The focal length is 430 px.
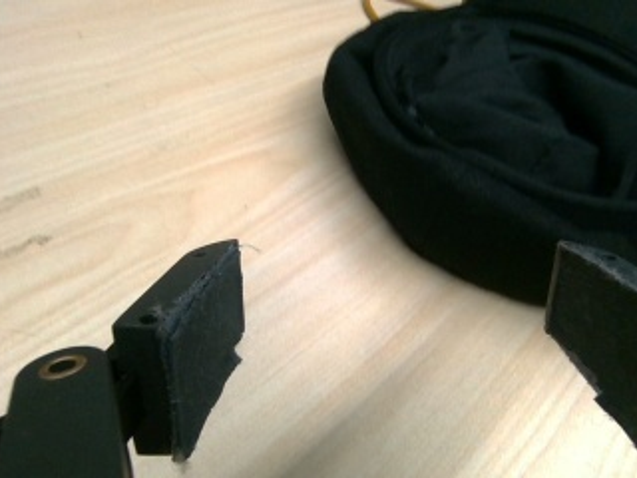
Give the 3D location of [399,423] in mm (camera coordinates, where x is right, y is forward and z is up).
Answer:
(29, 150, -65)

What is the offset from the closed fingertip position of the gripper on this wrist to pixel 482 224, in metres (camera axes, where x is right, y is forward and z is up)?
(0.045, 0.054, 0.013)

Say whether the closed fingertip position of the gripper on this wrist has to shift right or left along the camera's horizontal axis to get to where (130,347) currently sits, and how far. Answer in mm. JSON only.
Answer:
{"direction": "left", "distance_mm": 48}

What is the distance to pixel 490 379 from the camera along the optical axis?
163mm

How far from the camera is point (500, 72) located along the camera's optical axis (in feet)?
0.706

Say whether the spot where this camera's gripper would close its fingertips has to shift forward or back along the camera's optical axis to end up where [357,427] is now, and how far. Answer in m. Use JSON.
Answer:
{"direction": "forward", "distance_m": 0.036}

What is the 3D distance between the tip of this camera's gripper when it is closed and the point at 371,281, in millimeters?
74

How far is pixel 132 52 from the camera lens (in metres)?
0.266

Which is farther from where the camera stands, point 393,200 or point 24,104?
point 24,104

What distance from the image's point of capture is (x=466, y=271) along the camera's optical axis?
0.184 metres

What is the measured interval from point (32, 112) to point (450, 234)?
20.9 centimetres

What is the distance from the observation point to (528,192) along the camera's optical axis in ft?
0.526

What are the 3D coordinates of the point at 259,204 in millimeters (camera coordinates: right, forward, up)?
(-27, 205, 16)

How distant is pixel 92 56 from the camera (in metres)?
0.258

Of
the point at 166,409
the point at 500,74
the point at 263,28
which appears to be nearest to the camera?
the point at 166,409

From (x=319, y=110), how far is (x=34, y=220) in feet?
0.492

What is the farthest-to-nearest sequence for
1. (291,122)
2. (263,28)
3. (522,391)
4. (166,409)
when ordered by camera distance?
1. (263,28)
2. (291,122)
3. (522,391)
4. (166,409)

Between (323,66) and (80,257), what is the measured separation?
0.610 ft

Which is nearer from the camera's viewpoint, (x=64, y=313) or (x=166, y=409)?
(x=166, y=409)

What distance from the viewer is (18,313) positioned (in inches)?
6.37

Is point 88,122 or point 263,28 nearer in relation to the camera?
point 88,122

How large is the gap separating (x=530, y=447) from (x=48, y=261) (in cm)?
19.3

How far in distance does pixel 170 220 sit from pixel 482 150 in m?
0.138

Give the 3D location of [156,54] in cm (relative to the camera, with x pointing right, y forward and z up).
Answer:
(-9.6, 26.7, 11.0)

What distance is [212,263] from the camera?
0.086 meters

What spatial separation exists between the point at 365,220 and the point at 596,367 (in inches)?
5.33

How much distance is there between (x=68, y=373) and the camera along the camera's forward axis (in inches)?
2.54
